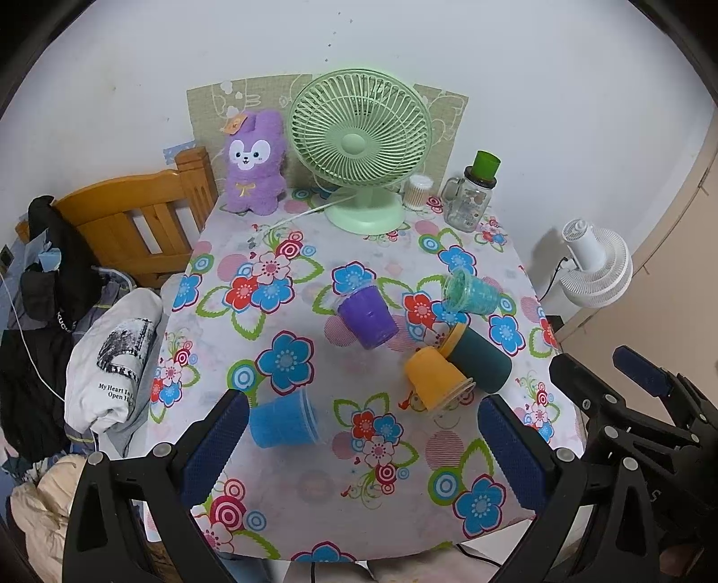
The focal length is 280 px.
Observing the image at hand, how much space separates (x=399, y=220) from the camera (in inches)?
22.33

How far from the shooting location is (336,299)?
44.8cm

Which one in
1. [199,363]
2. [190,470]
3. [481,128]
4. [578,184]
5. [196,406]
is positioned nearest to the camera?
[190,470]

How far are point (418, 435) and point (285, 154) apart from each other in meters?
0.614

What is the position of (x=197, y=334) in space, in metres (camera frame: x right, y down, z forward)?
(-0.263, 0.035, 0.385)

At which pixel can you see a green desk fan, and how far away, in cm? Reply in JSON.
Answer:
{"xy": [359, 147], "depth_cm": 34.2}

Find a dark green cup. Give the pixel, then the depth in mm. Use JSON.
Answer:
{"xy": [480, 361], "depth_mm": 356}

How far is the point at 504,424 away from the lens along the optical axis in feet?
0.283

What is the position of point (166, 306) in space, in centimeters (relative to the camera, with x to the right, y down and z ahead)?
(-50.6, -1.5, 58.8)

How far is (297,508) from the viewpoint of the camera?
0.275m

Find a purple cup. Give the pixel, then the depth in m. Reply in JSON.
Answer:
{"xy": [367, 315], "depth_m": 0.372}

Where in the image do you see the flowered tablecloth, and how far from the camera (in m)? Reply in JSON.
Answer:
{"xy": [314, 250], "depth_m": 0.504}

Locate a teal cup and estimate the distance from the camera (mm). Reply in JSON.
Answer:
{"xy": [470, 293], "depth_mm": 409}

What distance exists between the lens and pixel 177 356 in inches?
14.14

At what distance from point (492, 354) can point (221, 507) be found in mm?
430

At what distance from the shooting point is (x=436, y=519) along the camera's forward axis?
278mm

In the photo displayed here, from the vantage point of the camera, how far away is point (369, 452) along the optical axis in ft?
1.070

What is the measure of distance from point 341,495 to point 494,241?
0.600 meters

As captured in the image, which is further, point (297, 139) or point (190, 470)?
point (297, 139)

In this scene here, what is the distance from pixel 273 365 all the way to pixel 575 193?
961mm

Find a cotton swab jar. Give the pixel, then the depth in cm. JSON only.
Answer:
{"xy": [417, 192], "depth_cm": 56.6}

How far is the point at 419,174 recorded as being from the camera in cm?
60.5

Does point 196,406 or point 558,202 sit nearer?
point 196,406
